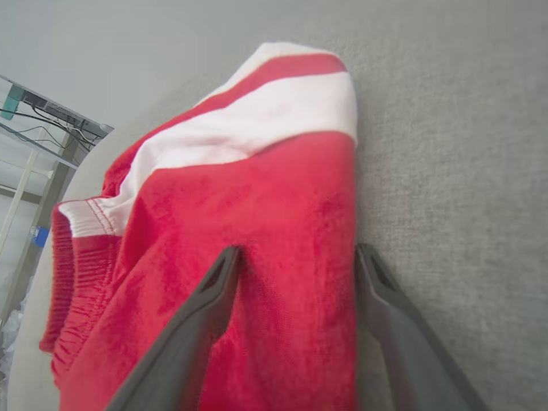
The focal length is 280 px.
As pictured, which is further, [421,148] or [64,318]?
[64,318]

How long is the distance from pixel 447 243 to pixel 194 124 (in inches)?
5.38

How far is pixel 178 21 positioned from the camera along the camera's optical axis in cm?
53.8

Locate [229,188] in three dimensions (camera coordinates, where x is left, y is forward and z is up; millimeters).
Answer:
(20, 130, 8)

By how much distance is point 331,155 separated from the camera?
10.5 cm

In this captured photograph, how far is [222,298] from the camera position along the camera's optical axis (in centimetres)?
8.2

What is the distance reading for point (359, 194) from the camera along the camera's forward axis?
0.12 m

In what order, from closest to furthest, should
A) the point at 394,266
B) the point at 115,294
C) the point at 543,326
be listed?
the point at 543,326 → the point at 394,266 → the point at 115,294

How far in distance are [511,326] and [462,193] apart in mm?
43

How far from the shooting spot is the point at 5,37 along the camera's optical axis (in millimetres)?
662

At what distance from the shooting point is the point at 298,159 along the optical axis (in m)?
0.11

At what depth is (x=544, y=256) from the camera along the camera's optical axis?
0.07m

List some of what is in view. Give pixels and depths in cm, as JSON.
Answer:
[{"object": "garment", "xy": [249, 194], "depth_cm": 12.2}]

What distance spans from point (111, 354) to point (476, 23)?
0.710 feet

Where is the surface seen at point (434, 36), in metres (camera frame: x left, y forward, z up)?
(-0.079, 0.131, 0.084)

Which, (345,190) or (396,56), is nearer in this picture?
(345,190)

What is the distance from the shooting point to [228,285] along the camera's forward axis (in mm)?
88

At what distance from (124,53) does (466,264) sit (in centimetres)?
79.1
